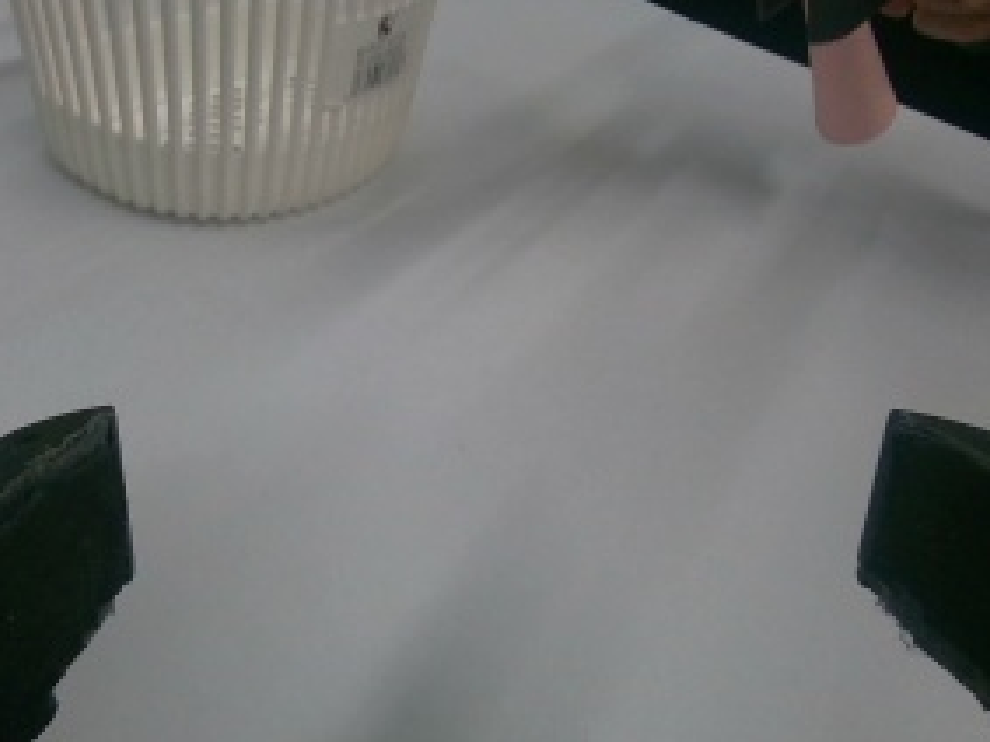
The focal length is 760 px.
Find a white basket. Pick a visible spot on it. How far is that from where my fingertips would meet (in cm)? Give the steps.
Where the fingertips would meet: at (491, 435), depth ≈ 11.4 cm
White basket: at (222, 75), depth ≈ 22.9 cm
Forward = object depth − fingertip depth = 22.9 − 11.4 = 11.5 cm
Right of the fingertips ≈ -7.2 cm
Down from the fingertips ≈ -10.2 cm
Distance = √(forward² + right² + down²) = √(11.5² + (-7.2)² + (-10.2)²) = 17.0 cm
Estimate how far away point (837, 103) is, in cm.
30.3
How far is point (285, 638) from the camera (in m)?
0.177
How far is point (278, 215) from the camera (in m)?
0.287
